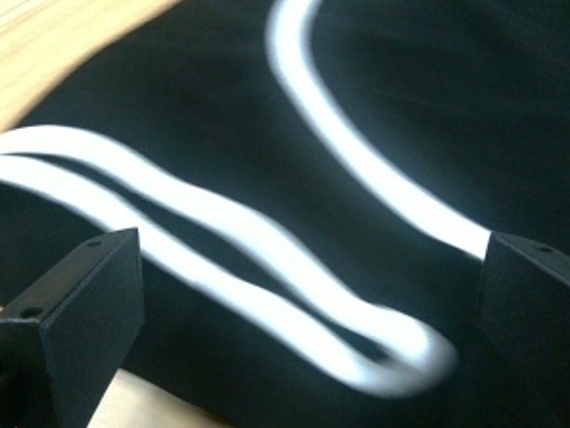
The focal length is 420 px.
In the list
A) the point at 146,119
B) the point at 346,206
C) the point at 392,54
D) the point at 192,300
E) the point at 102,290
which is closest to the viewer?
the point at 102,290

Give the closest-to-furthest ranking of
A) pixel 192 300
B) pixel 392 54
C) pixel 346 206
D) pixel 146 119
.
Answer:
1. pixel 192 300
2. pixel 346 206
3. pixel 146 119
4. pixel 392 54

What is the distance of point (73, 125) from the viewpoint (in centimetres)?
15.1

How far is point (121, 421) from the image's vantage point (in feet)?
0.335

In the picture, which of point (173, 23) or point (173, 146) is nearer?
point (173, 146)

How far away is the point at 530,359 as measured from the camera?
0.078 m

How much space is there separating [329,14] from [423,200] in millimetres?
105

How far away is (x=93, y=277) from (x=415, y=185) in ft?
0.342

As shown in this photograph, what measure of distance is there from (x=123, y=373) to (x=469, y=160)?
0.122m

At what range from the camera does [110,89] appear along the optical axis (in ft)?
0.528

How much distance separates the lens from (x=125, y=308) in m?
0.083

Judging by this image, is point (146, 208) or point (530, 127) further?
point (530, 127)

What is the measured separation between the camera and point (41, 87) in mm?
163

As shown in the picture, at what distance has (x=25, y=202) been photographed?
11.8 cm

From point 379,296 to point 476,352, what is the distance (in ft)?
0.080

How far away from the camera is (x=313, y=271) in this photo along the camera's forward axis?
0.346 ft

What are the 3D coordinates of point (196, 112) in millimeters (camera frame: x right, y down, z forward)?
(-33, -37, 152)

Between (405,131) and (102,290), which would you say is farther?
(405,131)

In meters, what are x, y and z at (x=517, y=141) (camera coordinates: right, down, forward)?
(0.079, -0.025, 0.145)

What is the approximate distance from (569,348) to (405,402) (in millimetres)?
34

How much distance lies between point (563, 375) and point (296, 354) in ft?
0.163

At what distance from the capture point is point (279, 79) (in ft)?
0.539

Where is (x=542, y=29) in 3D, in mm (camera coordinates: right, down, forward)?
(112, -81, 186)
